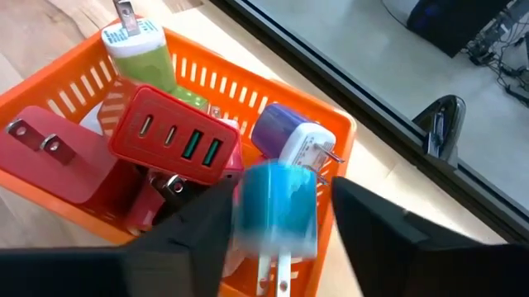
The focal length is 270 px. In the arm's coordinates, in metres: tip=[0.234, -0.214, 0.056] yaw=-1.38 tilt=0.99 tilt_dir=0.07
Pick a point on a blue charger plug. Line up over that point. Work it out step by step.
Blue charger plug: pixel (277, 209)
Where the gripper would land: (289, 195)
Offset right in the picture ≈ -0.004 m
Offset up in the picture ≈ -0.006 m
Picture right, in the arm's axes = (cos(yaw), sin(yaw)) = (cos(-1.38), sin(-1.38)) = (0.190, -0.982)
Picture up, in the arm's axes = (-sin(yaw), cos(yaw)) = (0.982, 0.190)
Move = offset right × picture right + offset up × picture up = -0.004 × (0.190, -0.982) + (-0.006) × (0.982, 0.190) = (-0.007, 0.003) m
Goal = tip + move = (0.234, -0.214) + (-0.007, 0.003) = (0.227, -0.211) m
Distance to move = √((-0.007)² + 0.003²) = 0.008 m
Lined up already (within 0.02 m)? 0.008 < 0.02, so yes
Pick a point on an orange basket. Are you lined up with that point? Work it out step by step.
Orange basket: pixel (67, 78)
Where the gripper would land: (289, 195)
Offset right in the picture ≈ -0.110 m
Offset up in the picture ≈ 0.058 m
Picture right, in the arm's axes = (cos(yaw), sin(yaw)) = (cos(-1.38), sin(-1.38)) = (0.190, -0.982)
Picture up, in the arm's axes = (-sin(yaw), cos(yaw)) = (0.982, 0.190)
Move = offset right × picture right + offset up × picture up = -0.110 × (0.190, -0.982) + 0.058 × (0.982, 0.190) = (0.036, 0.119) m
Goal = tip + move = (0.234, -0.214) + (0.036, 0.119) = (0.270, -0.095) m
Distance to move = √(0.036² + 0.119²) = 0.124 m
Lined up (within 0.02 m)? 0.124 ≥ 0.02, so no
